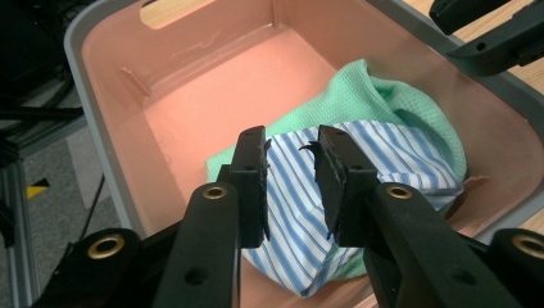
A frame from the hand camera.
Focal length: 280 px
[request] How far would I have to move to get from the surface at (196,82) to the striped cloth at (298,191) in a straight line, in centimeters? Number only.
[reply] 15.9
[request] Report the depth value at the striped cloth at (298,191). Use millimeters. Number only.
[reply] 184
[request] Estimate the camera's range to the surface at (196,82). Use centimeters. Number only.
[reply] 27.4
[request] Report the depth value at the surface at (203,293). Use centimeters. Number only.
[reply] 4.7
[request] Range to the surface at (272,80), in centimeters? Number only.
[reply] 26.4
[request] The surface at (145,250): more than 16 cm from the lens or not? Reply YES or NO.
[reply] NO
